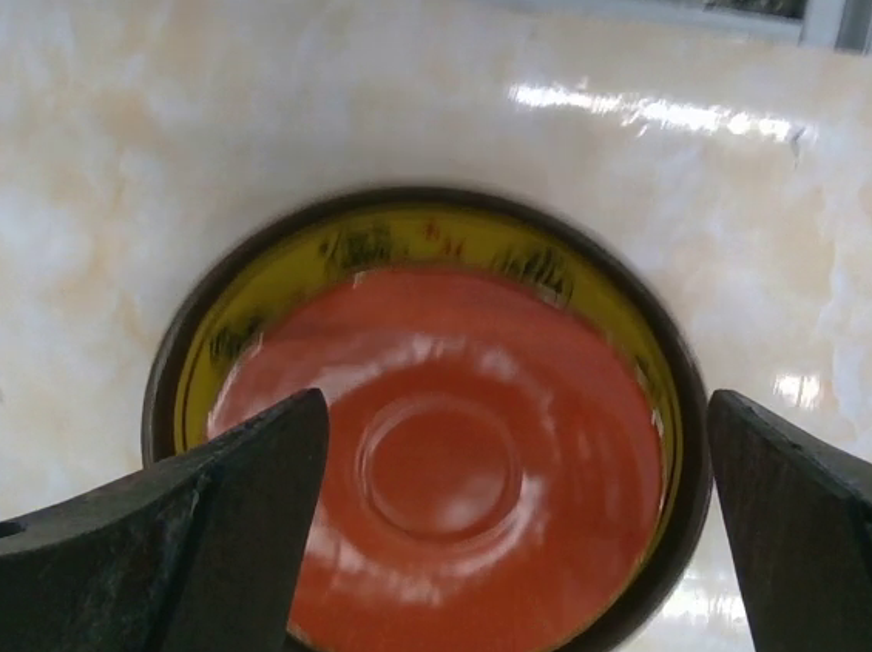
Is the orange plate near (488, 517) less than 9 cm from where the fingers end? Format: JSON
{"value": true}
